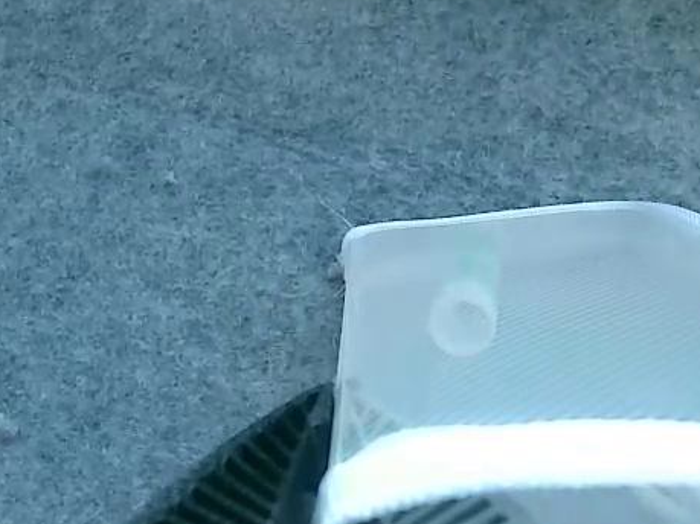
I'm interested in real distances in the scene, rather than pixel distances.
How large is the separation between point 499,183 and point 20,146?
0.191 m

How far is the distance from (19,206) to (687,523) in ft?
0.902

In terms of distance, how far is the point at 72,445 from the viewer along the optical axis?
10.45 inches

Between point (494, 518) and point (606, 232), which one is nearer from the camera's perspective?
point (494, 518)

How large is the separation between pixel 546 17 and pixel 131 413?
224mm

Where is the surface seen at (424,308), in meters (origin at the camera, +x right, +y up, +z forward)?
(0.027, -0.017, 0.251)

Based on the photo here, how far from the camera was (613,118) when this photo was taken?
272 millimetres

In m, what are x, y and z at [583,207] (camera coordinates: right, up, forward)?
(0.089, 0.021, 0.266)

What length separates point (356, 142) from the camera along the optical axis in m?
0.269

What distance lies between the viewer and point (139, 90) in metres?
0.277

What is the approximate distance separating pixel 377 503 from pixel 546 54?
0.226 m

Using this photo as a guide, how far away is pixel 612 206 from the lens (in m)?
0.266

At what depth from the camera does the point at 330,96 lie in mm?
271

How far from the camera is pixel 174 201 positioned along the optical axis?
271 millimetres

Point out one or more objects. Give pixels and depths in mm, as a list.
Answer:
- pouch [600,335]: 248 mm

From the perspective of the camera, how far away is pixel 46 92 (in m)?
0.282

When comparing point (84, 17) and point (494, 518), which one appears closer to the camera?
point (494, 518)
